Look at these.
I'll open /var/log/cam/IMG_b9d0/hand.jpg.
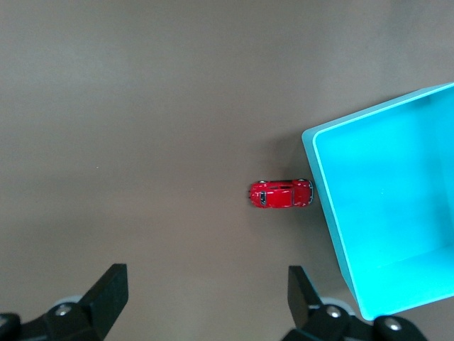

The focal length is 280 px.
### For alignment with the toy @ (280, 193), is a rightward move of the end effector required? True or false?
true

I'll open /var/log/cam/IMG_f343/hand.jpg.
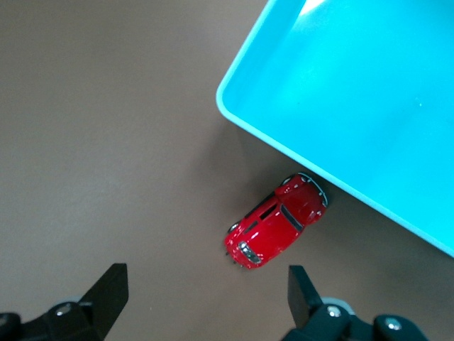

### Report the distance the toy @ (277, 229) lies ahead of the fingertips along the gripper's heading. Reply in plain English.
I'd say 0.086 metres.

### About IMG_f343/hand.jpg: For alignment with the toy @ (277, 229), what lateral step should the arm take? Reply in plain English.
Just about 0.056 metres right.

